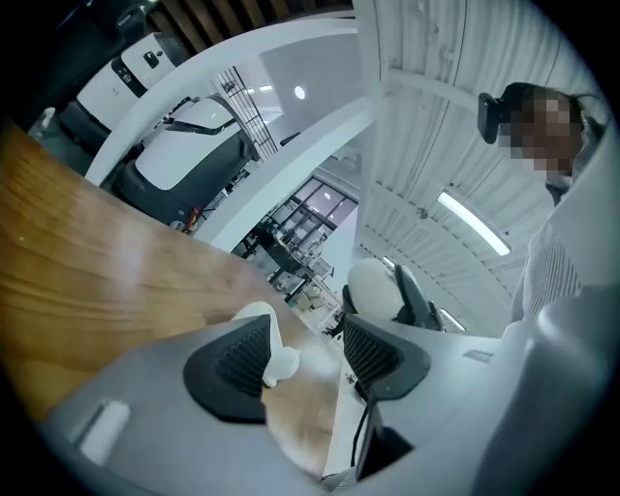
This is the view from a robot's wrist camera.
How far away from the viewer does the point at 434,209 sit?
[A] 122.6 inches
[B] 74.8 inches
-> B
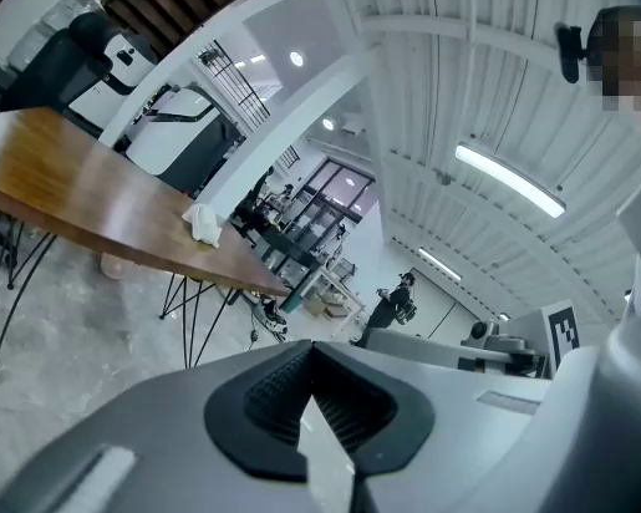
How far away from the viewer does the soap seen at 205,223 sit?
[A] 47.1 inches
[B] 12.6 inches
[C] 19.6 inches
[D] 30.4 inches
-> C
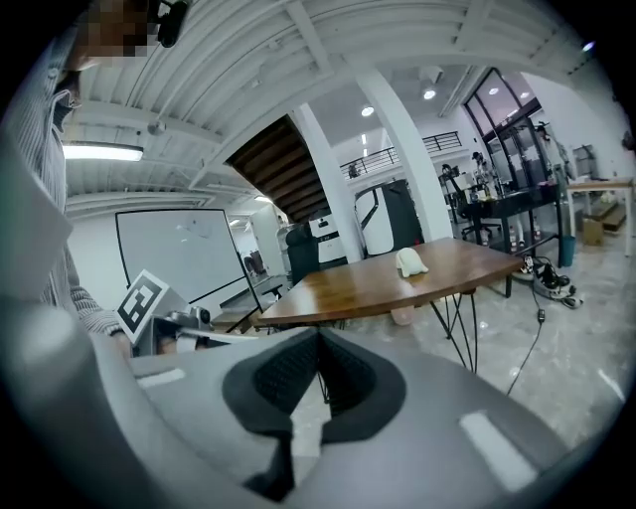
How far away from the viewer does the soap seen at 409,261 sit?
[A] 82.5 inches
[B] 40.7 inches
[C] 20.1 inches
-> C
